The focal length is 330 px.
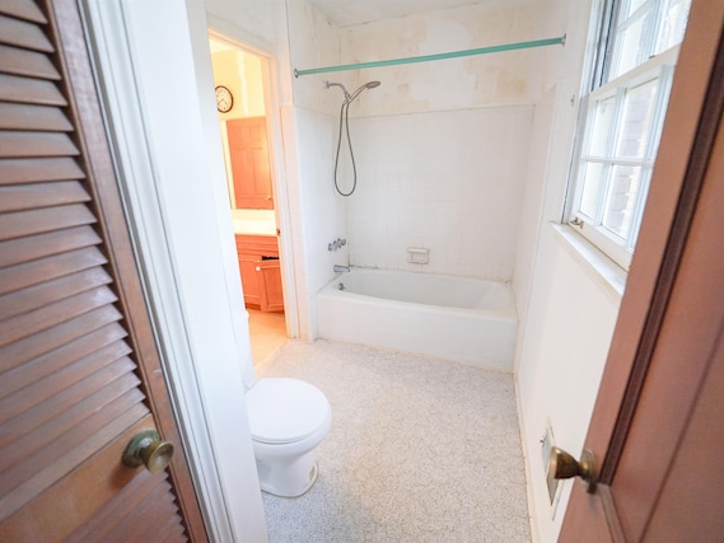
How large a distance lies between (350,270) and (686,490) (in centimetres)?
284

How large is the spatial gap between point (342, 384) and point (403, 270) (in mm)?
1348

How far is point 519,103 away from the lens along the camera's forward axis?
97.6 inches

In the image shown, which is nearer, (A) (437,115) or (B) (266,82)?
(B) (266,82)

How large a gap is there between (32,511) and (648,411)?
2.87 feet

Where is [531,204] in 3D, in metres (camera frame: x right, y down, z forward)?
(1.13, -0.45, 2.24)

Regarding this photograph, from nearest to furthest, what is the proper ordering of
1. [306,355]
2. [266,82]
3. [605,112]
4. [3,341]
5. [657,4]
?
1. [3,341]
2. [657,4]
3. [605,112]
4. [266,82]
5. [306,355]

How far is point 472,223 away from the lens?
2873 mm

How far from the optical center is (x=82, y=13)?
46 cm

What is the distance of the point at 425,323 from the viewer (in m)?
2.46

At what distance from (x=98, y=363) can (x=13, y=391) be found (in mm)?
108

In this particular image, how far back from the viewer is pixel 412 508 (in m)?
1.44

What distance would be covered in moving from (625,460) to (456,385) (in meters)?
1.78

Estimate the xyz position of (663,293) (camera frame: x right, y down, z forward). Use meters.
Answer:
(0.40, 0.03, 0.45)

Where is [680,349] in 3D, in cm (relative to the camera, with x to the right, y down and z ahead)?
(39, 9, 41)

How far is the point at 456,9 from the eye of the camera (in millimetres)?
2389

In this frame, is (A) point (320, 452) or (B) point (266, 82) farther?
(B) point (266, 82)

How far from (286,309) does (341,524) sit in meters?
1.60

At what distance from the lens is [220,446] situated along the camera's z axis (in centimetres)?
80

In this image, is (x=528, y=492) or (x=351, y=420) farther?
(x=351, y=420)

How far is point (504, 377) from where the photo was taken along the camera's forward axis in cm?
230

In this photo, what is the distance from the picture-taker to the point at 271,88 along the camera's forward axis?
2123 mm

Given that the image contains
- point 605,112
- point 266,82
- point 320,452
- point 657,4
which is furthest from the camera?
point 266,82
